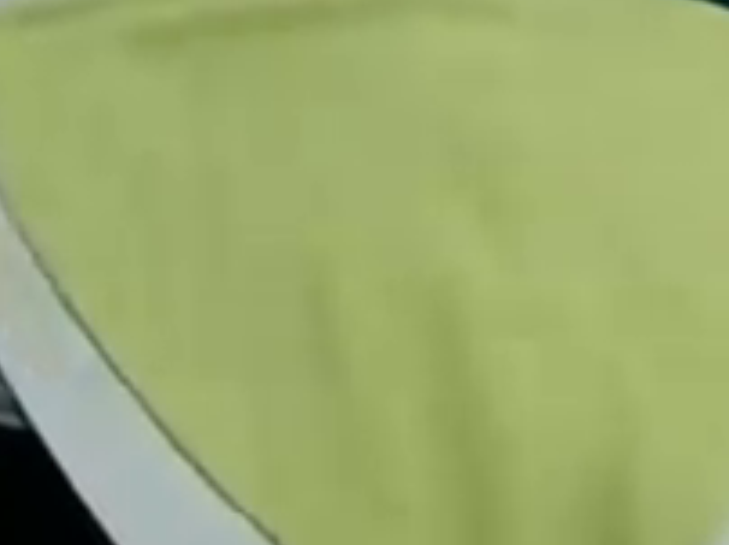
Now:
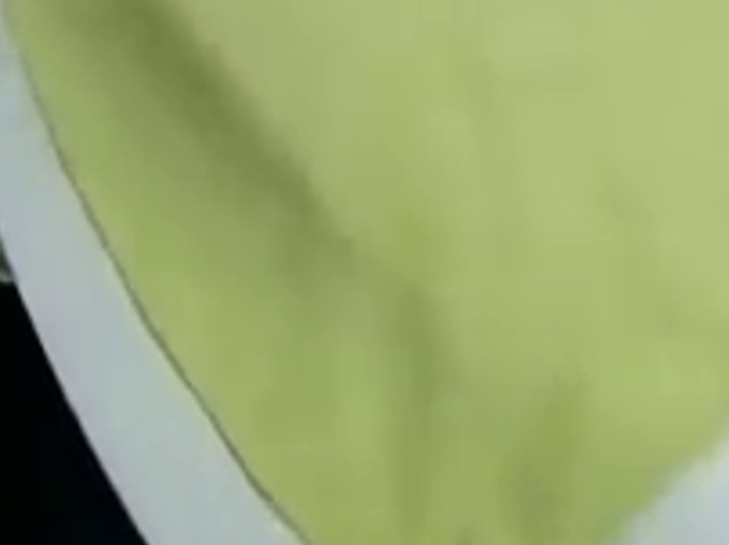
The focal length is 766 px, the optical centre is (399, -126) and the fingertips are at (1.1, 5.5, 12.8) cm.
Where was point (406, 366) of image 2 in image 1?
[454, 448]
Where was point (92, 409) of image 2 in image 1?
[130, 538]
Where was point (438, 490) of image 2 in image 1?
out of view
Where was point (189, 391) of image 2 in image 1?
[236, 509]
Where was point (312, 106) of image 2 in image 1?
[310, 216]
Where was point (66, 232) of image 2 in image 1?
[78, 369]
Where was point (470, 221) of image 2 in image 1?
[489, 303]
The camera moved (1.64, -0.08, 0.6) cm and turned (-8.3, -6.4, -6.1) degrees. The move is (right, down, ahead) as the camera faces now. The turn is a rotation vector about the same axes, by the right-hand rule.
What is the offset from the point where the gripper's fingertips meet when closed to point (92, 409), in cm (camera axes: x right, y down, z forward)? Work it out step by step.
Match in image 1: (130, 538)
Lens distortion: too large to triangulate
Estimated depth ≈ 17.0 cm
Right of the camera ≈ -9.0 cm
Down from the camera ≈ 15.7 cm
From the fingertips = (right, down, depth) − fingertips = (-9.0, 15.7, 17.0) − (1.1, 5.5, 12.8) = (-10.1, 10.2, 4.2) cm
Between the fingers? no
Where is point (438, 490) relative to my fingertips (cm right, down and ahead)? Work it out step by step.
Match in image 1: out of view, so can't triangulate
Estimated depth ≈ 14.6 cm
Right of the camera ≈ 1.0 cm
Down from the camera ≈ 15.5 cm
From the fingertips = (right, down, depth) − fingertips = (1.0, 15.5, 14.6) − (1.1, 5.5, 12.8) = (-0.1, 10.0, 1.8) cm
Between the fingers? no
